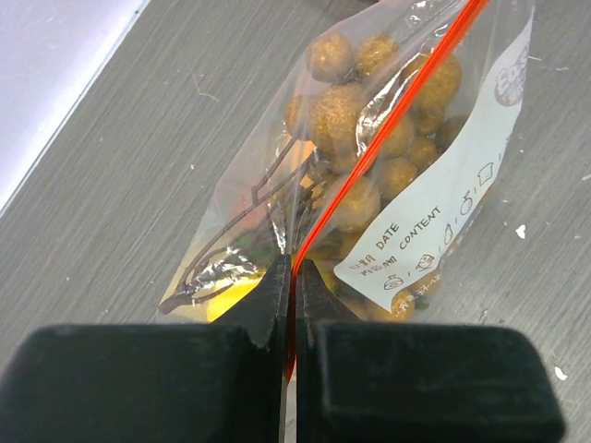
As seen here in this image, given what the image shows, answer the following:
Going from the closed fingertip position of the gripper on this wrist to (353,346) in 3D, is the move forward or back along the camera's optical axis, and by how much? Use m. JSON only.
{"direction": "back", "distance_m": 0.116}

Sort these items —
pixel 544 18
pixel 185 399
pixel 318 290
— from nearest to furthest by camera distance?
1. pixel 185 399
2. pixel 318 290
3. pixel 544 18

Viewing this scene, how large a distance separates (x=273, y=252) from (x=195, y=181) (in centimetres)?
26.7

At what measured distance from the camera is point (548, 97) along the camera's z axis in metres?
0.299

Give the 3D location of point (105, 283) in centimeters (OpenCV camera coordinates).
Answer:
(-21.4, 6.8, 40.6)

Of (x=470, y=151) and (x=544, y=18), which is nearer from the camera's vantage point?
(x=470, y=151)

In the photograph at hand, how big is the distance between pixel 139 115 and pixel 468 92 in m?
0.393

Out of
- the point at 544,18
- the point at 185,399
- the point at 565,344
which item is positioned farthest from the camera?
the point at 544,18

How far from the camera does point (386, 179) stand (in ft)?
0.537

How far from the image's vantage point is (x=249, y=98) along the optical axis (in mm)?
392

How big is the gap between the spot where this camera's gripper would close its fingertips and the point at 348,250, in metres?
0.029

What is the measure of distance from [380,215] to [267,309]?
0.266 ft

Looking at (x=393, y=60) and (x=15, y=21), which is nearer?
(x=393, y=60)

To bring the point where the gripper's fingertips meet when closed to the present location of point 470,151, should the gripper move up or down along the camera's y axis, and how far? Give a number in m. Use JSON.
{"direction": "up", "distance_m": 0.048}

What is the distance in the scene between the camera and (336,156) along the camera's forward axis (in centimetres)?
15.0

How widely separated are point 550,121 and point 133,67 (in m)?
0.461

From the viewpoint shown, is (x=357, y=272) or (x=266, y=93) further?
(x=266, y=93)

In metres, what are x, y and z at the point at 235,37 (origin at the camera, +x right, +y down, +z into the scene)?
(-0.070, -0.214, 0.415)

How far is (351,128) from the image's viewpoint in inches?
5.69

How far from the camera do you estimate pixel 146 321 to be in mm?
379

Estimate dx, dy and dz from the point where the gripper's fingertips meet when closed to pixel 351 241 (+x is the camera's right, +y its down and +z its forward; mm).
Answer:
(27, -9, 12)

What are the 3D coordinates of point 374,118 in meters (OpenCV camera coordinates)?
(0.031, -0.042, 0.144)

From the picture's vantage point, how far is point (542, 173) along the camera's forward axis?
0.290 meters

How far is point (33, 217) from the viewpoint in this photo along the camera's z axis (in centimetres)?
46.3

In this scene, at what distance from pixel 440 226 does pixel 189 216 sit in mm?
286

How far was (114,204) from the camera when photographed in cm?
42.3
